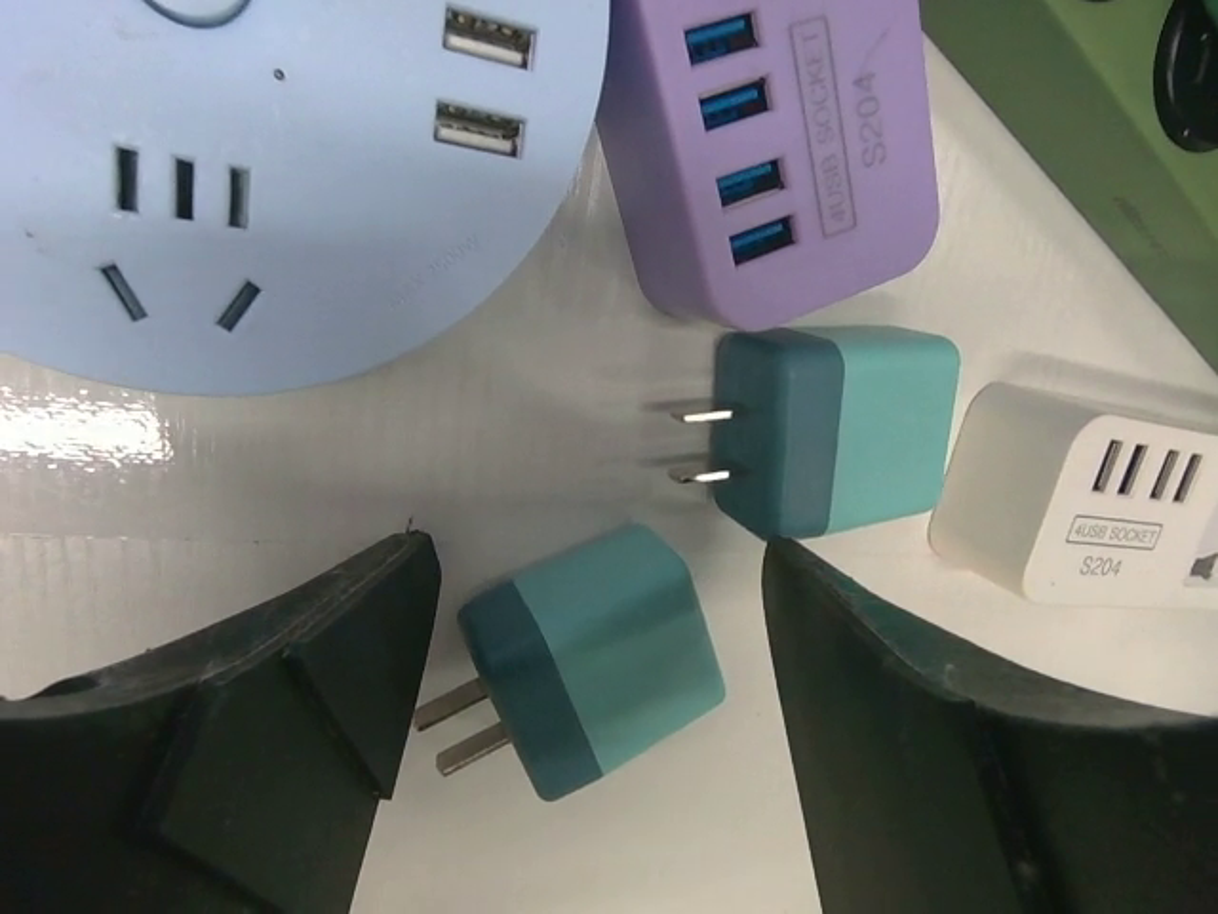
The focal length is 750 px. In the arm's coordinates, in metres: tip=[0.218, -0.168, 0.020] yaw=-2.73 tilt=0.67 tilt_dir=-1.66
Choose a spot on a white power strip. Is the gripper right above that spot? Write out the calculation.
White power strip: pixel (1076, 503)
Where the gripper would land: (574, 520)
Error right in the picture ≈ 0.114 m
Error up in the picture ≈ 0.001 m
Picture right, in the arm's axes = (cos(yaw), sin(yaw)) = (cos(-2.73), sin(-2.73)) = (-0.916, -0.400)
Picture up, in the arm's axes = (-sin(yaw), cos(yaw)) = (0.400, -0.916)
Move = error right × picture right + error up × picture up = 0.114 × (-0.916, -0.400) + 0.001 × (0.400, -0.916) = (-0.104, -0.047) m
Target = tip + move = (0.218, -0.168) + (-0.104, -0.047) = (0.114, -0.215) m
Length of the move = √((-0.104)² + (-0.047)²) = 0.114 m
Lined up (within 0.02 m)? 0.114 ≥ 0.02, so no
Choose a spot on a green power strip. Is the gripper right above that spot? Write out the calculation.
Green power strip: pixel (1106, 86)
Where the gripper would land: (574, 520)
Error right in the picture ≈ 0.101 m
Error up in the picture ≈ 0.088 m
Picture right, in the arm's axes = (cos(yaw), sin(yaw)) = (cos(-2.73), sin(-2.73)) = (-0.916, -0.400)
Picture up, in the arm's axes = (-sin(yaw), cos(yaw)) = (0.400, -0.916)
Move = error right × picture right + error up × picture up = 0.101 × (-0.916, -0.400) + 0.088 × (0.400, -0.916) = (-0.057, -0.121) m
Target = tip + move = (0.218, -0.168) + (-0.057, -0.121) = (0.161, -0.289) m
Length of the move = √((-0.057)² + (-0.121)²) = 0.134 m
Lined up (within 0.02 m)? 0.134 ≥ 0.02, so no
